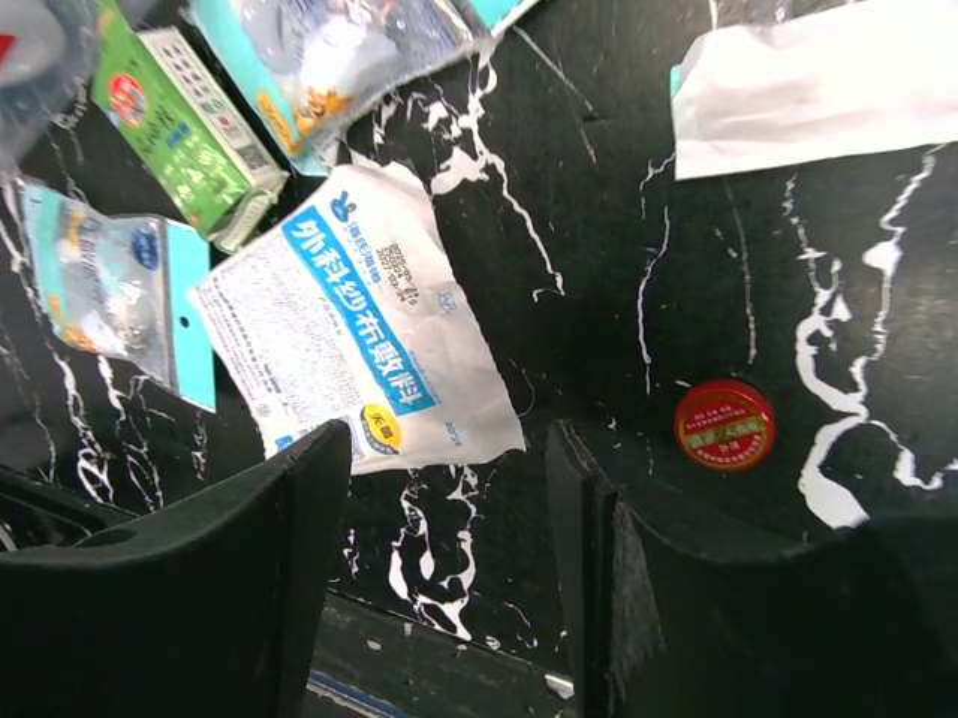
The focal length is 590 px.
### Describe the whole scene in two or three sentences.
Several packaged items lie on a black surface with white marble-like veins, including a white and blue packet with Chinese text, a green box and clear plastic packs with light blue parts. A small round red object sits on the right, and a white paper-like packet is at the upper right. Two dark gripper fingers reach in from the bottom of the view.

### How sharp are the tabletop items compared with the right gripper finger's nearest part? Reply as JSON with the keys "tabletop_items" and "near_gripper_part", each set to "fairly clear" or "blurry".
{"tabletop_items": "fairly clear", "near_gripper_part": "blurry"}

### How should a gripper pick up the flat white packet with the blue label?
Pinch it gently by a raised edge or fold, since it is thin and flexible.

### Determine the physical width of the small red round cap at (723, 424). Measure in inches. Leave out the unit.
1.0

